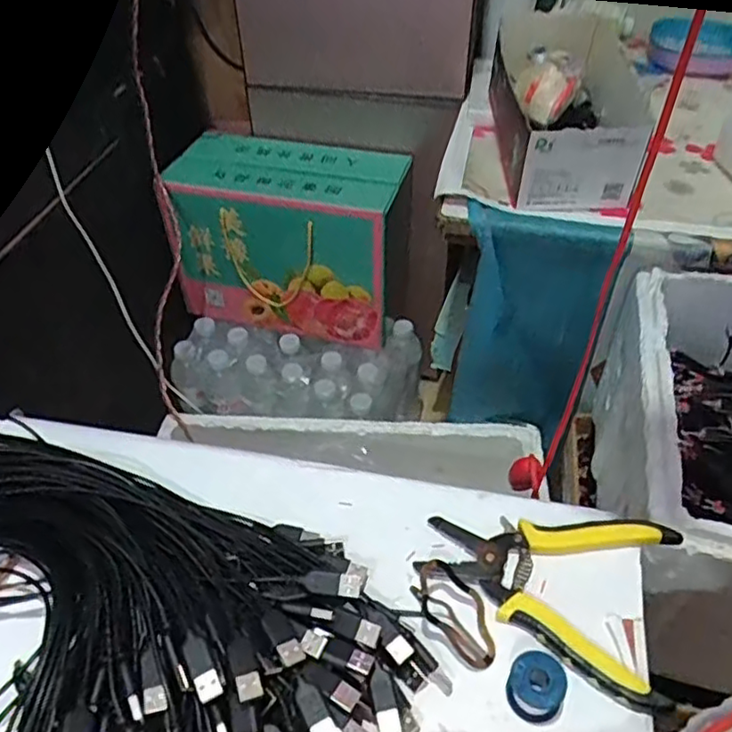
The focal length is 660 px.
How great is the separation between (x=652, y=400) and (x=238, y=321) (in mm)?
647

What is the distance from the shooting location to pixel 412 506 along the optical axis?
1.524 ft

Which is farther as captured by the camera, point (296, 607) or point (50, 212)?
point (50, 212)

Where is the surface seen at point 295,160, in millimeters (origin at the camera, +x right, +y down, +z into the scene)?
(-96, -280, 897)

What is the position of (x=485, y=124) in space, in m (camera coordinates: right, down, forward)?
(0.150, -0.302, 0.822)

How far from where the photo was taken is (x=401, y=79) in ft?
2.625

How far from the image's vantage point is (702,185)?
718 millimetres

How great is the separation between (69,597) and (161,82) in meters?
0.688

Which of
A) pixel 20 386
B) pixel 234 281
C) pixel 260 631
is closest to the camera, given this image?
pixel 260 631

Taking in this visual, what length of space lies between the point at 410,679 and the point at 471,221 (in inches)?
17.68

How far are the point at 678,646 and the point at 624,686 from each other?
219 millimetres

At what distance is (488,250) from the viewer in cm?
69.7

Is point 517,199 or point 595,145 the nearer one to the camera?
point 595,145

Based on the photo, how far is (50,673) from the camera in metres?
0.348

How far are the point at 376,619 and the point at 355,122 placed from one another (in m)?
0.699

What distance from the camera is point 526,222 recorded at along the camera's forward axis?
679mm

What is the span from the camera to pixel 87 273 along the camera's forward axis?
2.436 feet

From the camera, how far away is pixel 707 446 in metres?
0.526

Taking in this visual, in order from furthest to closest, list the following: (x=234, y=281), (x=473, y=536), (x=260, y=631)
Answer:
(x=234, y=281)
(x=473, y=536)
(x=260, y=631)

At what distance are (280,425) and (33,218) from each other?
1.257 feet

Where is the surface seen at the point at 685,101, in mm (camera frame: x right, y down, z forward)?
(369, -305, 761)

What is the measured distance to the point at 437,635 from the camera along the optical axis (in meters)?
0.402

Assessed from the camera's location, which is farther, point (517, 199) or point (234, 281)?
point (234, 281)
